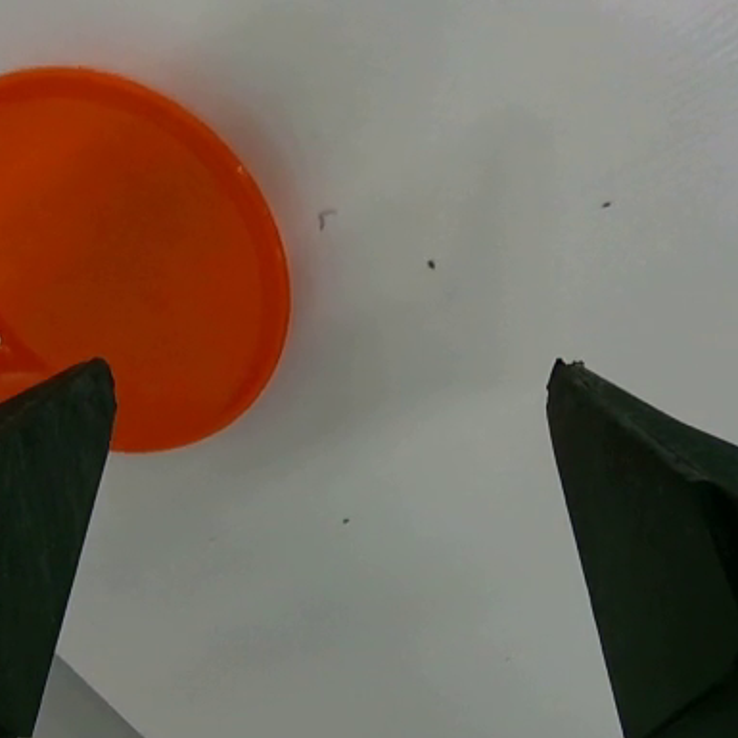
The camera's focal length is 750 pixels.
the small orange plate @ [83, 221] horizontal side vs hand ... left
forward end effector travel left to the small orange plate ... 11.6cm
